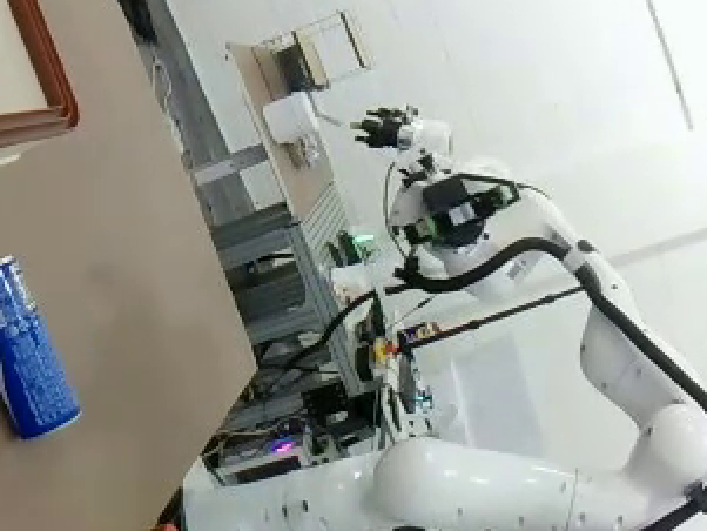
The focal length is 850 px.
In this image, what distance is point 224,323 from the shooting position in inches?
46.13

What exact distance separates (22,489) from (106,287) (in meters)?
0.30

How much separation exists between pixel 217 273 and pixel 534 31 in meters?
3.43

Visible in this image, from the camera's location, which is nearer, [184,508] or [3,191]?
[3,191]

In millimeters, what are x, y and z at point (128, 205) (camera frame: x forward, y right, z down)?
(971, -261, -73)

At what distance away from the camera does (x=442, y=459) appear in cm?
104.8

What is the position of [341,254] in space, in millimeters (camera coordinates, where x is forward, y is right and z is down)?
(2995, -39, -38)

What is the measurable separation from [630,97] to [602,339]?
345.9cm

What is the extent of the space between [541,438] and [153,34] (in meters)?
3.00

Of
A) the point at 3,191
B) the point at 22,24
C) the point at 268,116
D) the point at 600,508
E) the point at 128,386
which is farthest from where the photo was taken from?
the point at 268,116

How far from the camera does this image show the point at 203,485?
3.832 feet

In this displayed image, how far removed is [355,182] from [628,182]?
1.44m

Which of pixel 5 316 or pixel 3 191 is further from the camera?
pixel 3 191

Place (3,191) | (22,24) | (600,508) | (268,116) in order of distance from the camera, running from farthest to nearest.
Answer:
(268,116)
(600,508)
(3,191)
(22,24)

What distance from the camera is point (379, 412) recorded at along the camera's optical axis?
308.1cm

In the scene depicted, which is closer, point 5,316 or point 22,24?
point 22,24

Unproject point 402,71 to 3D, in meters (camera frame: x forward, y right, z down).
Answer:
(4.358, 0.275, -1.006)

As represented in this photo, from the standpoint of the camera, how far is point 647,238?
173.38 inches

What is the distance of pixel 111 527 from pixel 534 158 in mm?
3946

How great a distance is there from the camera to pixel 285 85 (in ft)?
9.94

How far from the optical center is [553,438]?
4449 mm

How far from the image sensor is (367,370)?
2964 mm

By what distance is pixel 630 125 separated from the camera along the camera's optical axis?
4.26 meters
